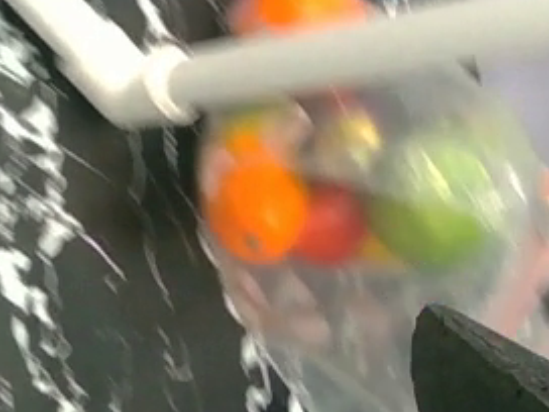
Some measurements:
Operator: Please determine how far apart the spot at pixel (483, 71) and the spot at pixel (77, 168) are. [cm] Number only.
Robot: 53.1
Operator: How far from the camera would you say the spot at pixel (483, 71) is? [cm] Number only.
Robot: 84.6
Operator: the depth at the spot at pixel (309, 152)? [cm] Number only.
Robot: 38.4
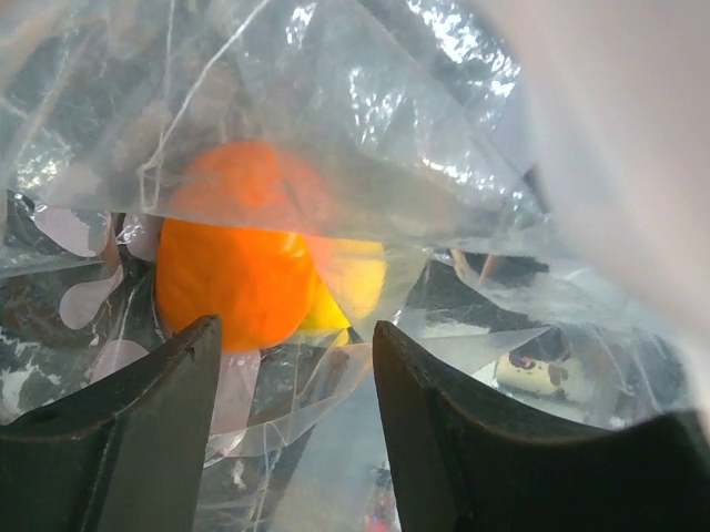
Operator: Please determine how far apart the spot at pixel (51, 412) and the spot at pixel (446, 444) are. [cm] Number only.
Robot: 6.3
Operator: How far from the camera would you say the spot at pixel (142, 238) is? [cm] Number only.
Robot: 15.8
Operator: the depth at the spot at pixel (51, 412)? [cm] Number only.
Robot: 7.1
